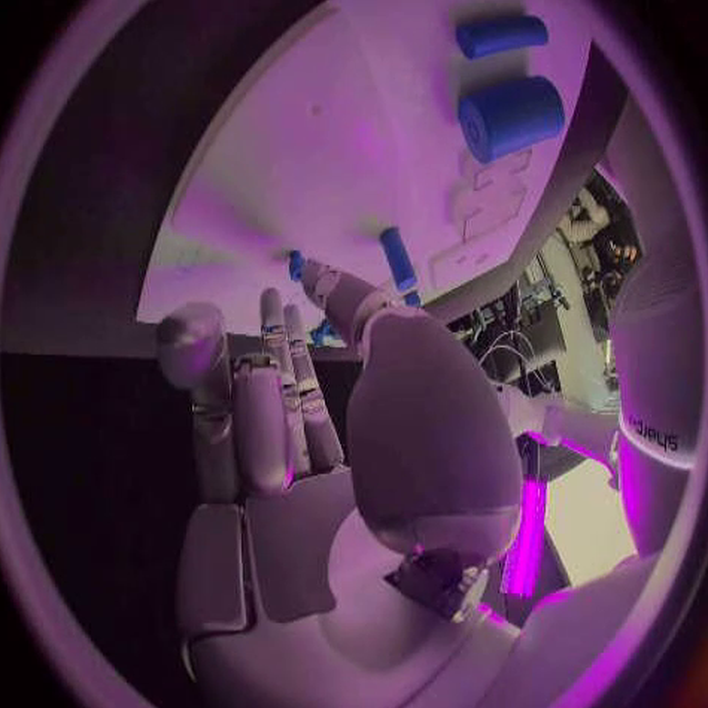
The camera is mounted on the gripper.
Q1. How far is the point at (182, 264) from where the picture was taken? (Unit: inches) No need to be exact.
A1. Somewhere near 4 inches.

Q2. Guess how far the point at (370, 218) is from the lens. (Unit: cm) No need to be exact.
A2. Maybe 14 centimetres.

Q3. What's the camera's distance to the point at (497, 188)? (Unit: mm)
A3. 120 millimetres, roughly.

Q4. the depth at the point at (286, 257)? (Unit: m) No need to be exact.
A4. Estimated at 0.15 metres.

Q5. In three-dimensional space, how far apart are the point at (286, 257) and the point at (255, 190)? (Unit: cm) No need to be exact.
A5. About 6 centimetres, straight-line.

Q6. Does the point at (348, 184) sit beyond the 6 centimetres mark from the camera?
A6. yes

